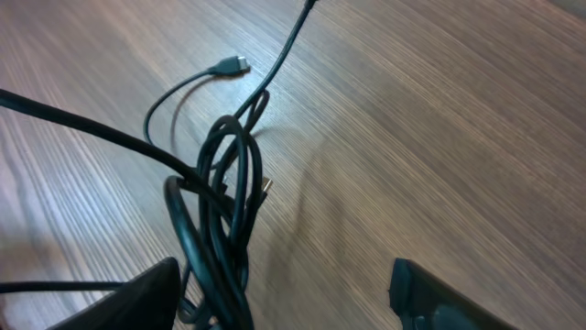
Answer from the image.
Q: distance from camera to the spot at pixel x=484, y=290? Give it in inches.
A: Its depth is about 11 inches.
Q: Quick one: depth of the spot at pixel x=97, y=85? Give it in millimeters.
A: Maybe 427 millimeters.
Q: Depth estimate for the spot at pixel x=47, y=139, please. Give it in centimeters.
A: It's about 42 centimeters away.
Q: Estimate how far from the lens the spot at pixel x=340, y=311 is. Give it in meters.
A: Around 0.30 meters.
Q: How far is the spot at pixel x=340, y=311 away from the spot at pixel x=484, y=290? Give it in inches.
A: roughly 5 inches
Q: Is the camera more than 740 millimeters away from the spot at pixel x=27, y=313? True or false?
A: false
